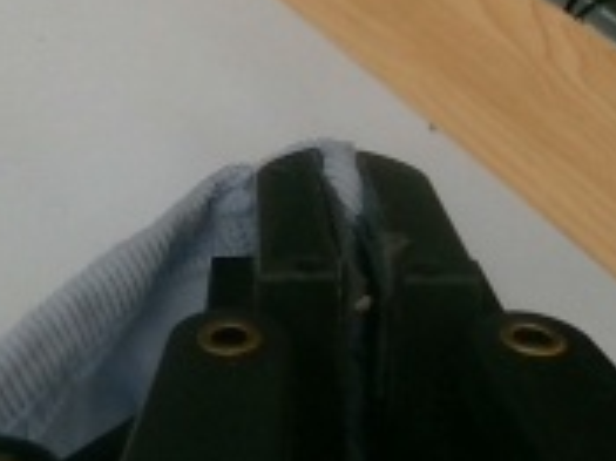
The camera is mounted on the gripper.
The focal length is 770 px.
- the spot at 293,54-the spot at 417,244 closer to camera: The spot at 417,244
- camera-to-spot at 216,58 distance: 11 inches
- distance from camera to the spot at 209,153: 10 inches
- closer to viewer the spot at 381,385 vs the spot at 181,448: The spot at 181,448
